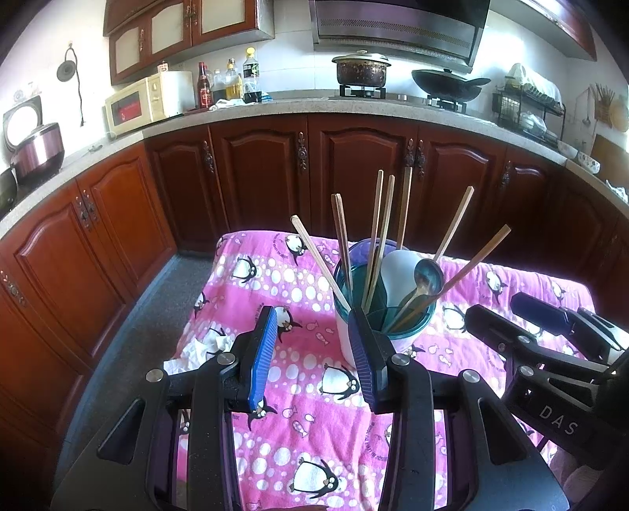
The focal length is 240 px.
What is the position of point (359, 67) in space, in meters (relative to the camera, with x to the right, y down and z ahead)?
(0.191, -0.750, 0.730)

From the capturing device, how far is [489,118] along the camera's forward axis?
989mm

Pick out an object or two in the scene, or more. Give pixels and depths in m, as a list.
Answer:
- pink penguin cloth [314,397]: 0.271 m
- white cup [407,339]: 0.220 m
- metal spoon [428,272]: 0.232 m
- white spoon [397,271]: 0.280 m

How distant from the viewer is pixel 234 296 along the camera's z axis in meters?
0.389

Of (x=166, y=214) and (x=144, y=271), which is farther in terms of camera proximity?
(x=166, y=214)

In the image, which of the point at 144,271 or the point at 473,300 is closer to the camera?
the point at 473,300

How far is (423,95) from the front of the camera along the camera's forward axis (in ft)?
3.373

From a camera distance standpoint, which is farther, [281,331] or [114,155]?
[114,155]

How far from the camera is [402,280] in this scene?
0.918 feet

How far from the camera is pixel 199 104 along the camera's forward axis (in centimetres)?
98.2

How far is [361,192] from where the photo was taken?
0.916 meters

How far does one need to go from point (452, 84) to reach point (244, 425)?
3.947 ft

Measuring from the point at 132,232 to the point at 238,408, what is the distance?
1178mm

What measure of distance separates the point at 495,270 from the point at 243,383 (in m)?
0.467

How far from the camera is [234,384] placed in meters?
0.072

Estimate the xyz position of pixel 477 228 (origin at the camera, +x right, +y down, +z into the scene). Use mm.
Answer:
(747, -127, 897)

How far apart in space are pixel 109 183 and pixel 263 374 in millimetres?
1098

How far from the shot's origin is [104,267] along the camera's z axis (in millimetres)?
748
